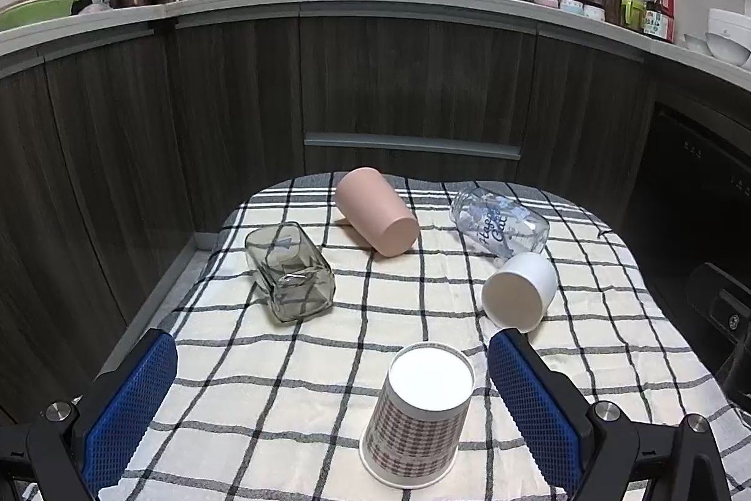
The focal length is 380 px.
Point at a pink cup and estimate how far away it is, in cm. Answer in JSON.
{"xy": [368, 203], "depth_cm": 44.8}
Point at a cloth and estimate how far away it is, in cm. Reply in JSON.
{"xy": [245, 497], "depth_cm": 20.5}
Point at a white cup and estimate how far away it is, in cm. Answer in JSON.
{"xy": [519, 294], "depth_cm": 32.0}
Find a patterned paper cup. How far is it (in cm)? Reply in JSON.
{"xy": [409, 444], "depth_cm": 19.2}
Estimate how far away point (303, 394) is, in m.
0.287
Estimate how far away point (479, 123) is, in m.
0.910
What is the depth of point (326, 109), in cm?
94.8
